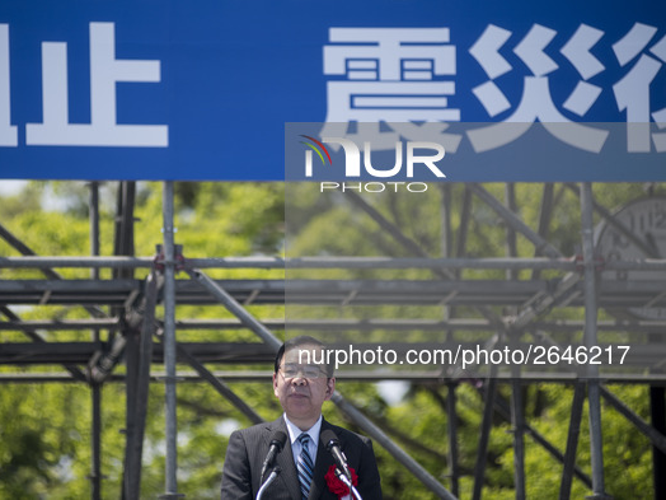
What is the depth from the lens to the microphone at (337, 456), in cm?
1253.1
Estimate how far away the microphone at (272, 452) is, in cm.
1234.4
